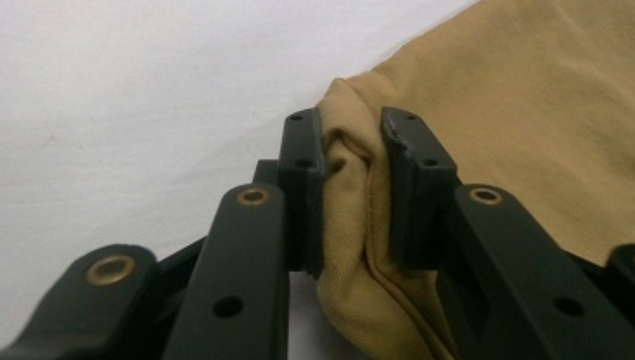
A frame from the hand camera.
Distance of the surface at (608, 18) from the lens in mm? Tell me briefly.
129mm.

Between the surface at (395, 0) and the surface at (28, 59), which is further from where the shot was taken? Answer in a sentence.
The surface at (395, 0) is the farther one.

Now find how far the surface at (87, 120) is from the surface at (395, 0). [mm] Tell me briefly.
116mm or so.

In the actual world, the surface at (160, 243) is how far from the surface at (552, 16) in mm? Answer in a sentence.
My estimate is 146mm.

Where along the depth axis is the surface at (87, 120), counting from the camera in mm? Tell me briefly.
Approximately 109mm.

